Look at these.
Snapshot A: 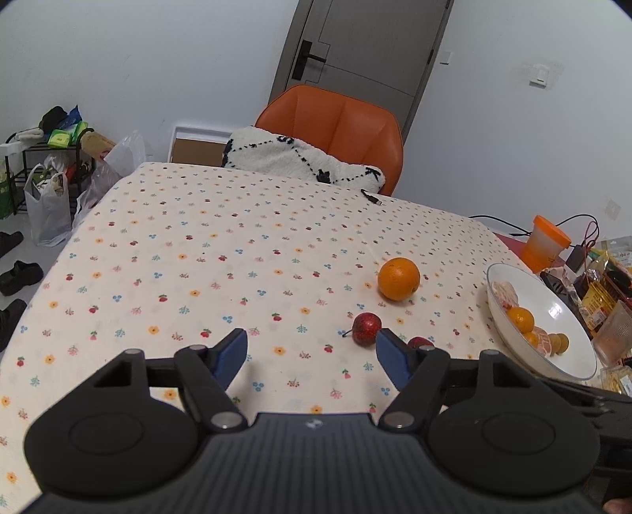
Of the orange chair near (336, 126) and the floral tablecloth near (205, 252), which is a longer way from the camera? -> I'd go with the orange chair.
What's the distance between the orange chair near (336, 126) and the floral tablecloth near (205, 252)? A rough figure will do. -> Around 31 inches, point to point.
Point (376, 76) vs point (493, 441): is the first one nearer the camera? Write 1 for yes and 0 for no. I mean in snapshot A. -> 0
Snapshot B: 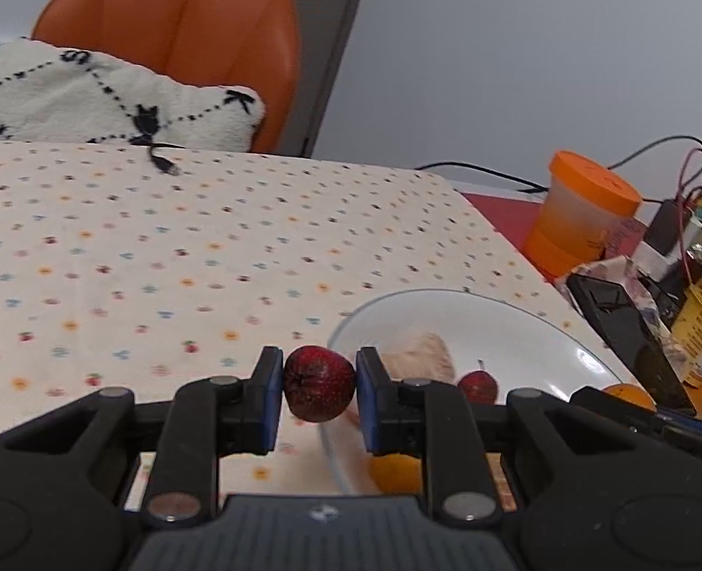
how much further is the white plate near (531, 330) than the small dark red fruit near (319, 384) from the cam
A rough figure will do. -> The white plate near (531, 330) is farther by 7 inches.
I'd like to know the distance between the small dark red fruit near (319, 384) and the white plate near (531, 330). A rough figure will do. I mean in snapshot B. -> They're about 8 inches apart.
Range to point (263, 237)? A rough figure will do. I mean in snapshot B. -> I'd estimate 14 inches.
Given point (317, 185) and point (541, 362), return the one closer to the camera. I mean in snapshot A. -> Point (541, 362) is nearer.
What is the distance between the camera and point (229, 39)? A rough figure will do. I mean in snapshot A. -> I'd say 46 inches.
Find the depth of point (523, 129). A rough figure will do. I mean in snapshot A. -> 36 inches, roughly.
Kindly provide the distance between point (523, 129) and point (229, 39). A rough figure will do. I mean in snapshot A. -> Just about 58 inches.
